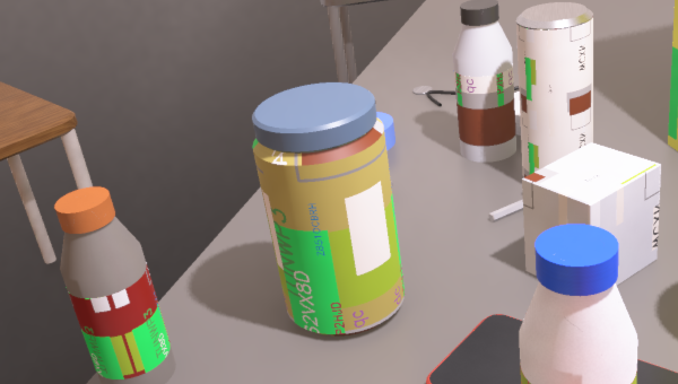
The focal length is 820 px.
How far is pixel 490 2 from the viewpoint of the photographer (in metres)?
0.650

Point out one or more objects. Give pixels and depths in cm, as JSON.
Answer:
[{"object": "jar", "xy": [330, 207], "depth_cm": 46.0}, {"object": "bottle", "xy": [577, 356], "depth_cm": 30.8}, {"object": "box", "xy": [598, 201], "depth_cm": 47.4}]

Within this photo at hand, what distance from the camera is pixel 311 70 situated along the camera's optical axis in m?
2.962

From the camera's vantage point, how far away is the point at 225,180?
2.249 metres

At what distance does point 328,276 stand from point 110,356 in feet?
0.440

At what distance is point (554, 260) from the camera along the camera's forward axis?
11.85 inches

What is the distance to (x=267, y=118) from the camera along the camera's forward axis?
0.464m

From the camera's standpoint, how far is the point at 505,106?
671 millimetres

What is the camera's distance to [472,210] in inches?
24.51

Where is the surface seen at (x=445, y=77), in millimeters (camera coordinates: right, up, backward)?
(114, 123, -881)

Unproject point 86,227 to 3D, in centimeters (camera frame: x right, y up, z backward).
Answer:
(-13.6, -1.9, -44.0)

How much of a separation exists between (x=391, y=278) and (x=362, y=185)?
0.072 metres

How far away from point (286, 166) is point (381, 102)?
0.407m

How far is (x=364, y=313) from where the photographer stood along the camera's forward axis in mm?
496
